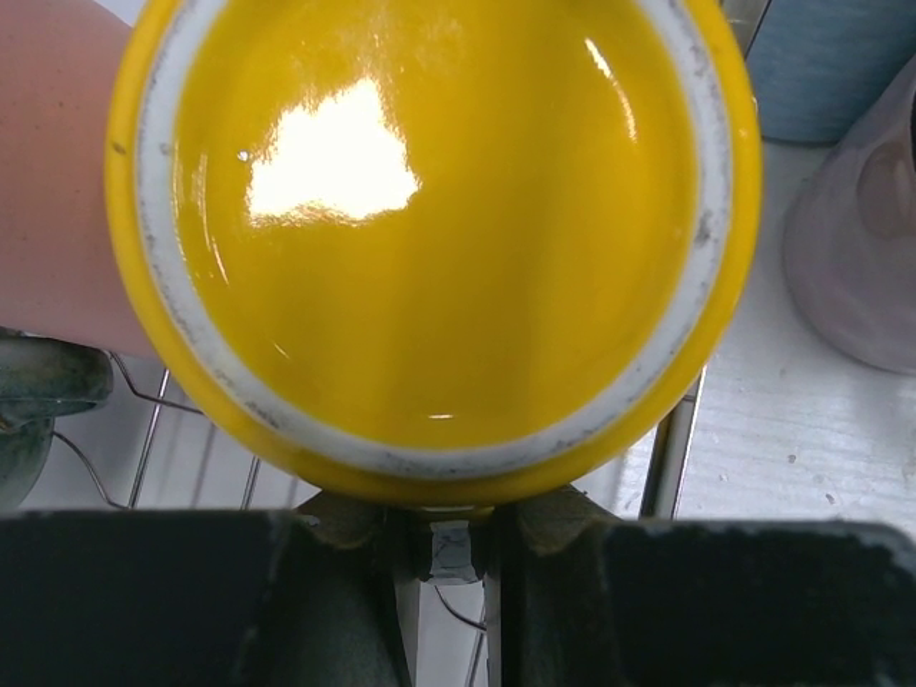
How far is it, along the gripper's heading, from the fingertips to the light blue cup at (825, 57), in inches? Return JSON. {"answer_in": 3.3}
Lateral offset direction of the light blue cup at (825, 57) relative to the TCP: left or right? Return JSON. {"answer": "right"}
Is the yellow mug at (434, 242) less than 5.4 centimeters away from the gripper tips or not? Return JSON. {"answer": false}
